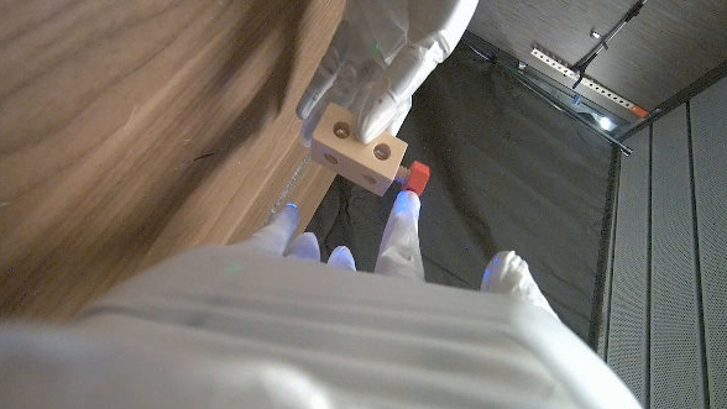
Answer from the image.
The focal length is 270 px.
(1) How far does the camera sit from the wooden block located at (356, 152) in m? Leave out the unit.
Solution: 0.205
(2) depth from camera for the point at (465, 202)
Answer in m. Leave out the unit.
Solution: 0.788
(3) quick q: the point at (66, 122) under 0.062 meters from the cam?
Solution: No
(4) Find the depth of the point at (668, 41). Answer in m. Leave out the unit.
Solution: 1.563
